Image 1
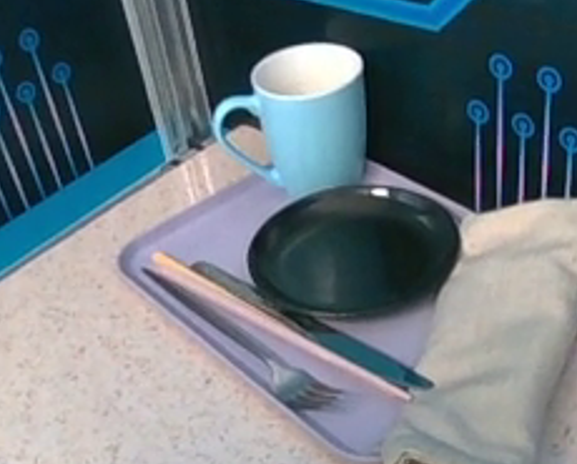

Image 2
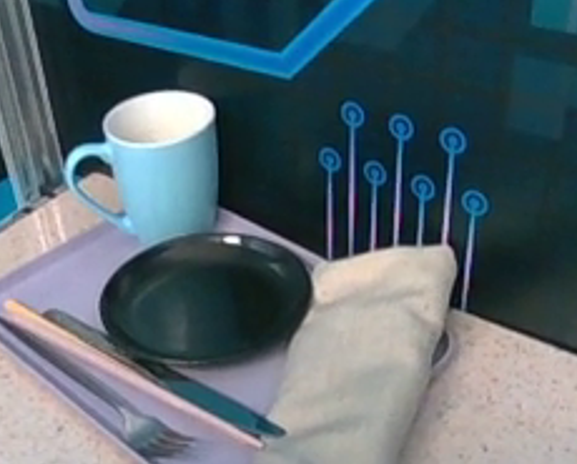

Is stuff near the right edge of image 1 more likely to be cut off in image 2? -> No
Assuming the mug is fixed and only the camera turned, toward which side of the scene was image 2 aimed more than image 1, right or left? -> Right
